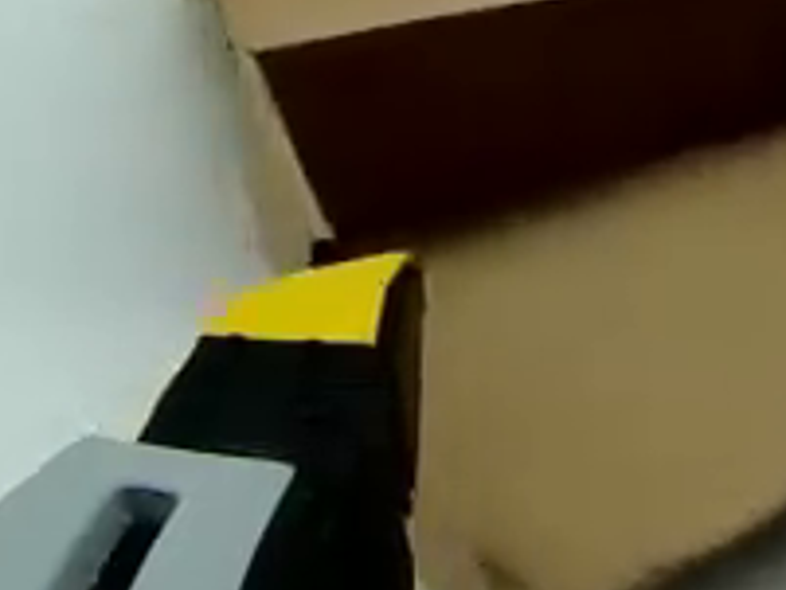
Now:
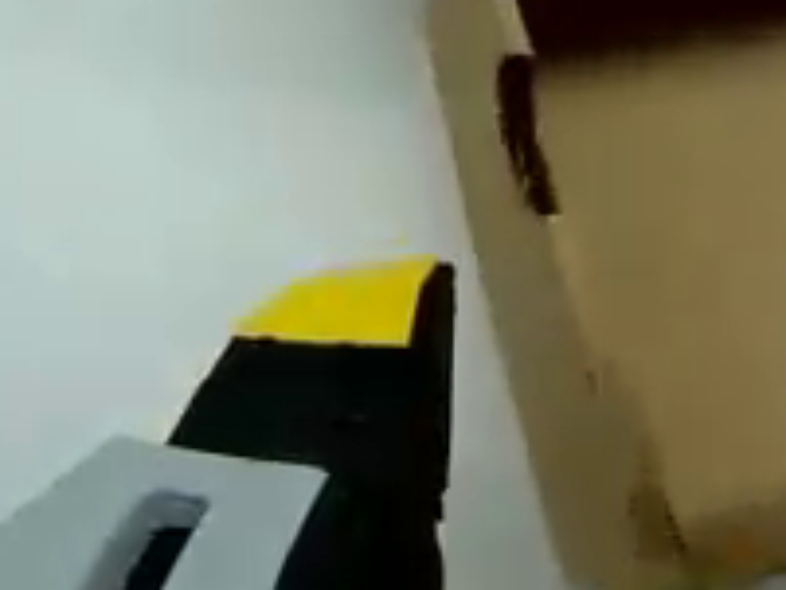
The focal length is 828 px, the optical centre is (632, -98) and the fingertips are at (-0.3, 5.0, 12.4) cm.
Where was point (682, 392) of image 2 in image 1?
[534, 520]
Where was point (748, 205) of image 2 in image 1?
[561, 357]
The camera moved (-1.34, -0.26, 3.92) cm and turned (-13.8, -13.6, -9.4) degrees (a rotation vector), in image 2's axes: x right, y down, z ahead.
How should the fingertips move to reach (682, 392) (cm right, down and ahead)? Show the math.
Same point in image 1: (534, 520)
Lens distortion: too large to triangulate
Estimated depth ~ 17.6 cm
Right of the camera ~ 1.2 cm
Down from the camera ~ 12.0 cm
Offset = (right, down, depth) - fingertips = (1.2, 12.0, 17.6) - (-0.3, 5.0, 12.4) = (1.5, 7.0, 5.2) cm
Would closing now pinch that exact spot? no
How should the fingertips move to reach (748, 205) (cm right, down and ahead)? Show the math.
Same point in image 1: (561, 357)
Lens distortion: too large to triangulate
Estimated depth ~ 21.6 cm
Right of the camera ~ 3.2 cm
Down from the camera ~ 8.3 cm
Offset = (right, down, depth) - fingertips = (3.2, 8.3, 21.6) - (-0.3, 5.0, 12.4) = (3.5, 3.3, 9.2) cm
Would closing now pinch that exact spot? no
